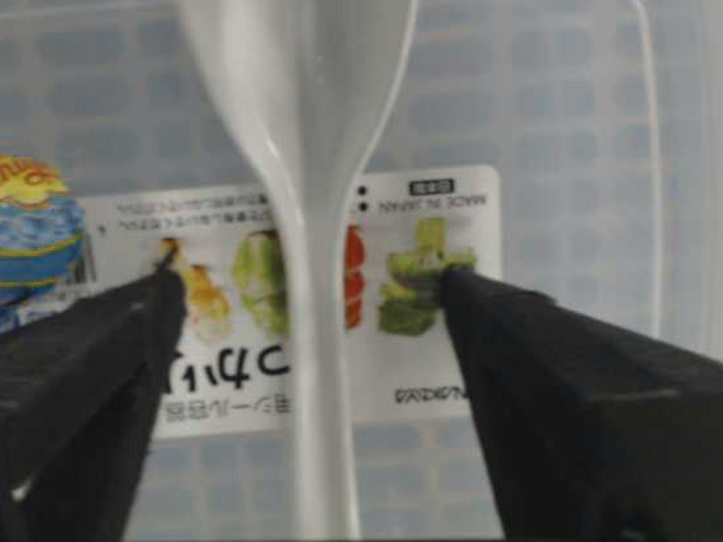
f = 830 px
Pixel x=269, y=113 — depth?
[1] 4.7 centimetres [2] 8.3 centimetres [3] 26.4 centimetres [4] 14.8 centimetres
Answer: [4] 14.8 centimetres
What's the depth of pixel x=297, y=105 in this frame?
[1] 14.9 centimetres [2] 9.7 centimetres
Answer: [1] 14.9 centimetres
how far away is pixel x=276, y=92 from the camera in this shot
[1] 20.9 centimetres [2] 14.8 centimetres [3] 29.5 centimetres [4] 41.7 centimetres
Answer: [2] 14.8 centimetres
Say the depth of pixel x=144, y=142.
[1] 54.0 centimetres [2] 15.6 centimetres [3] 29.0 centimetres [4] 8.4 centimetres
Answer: [2] 15.6 centimetres
